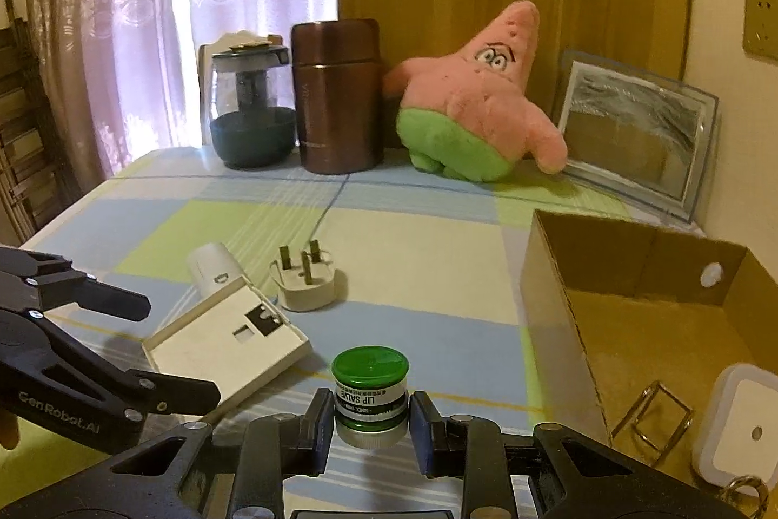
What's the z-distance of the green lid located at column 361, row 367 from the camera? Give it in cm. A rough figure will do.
The depth is 14 cm.
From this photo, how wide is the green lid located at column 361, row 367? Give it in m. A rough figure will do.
Just about 0.03 m.
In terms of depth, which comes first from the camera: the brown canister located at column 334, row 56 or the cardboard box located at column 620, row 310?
Should be the cardboard box.
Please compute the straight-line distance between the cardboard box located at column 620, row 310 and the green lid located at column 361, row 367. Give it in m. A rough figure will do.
About 0.24 m, straight-line.
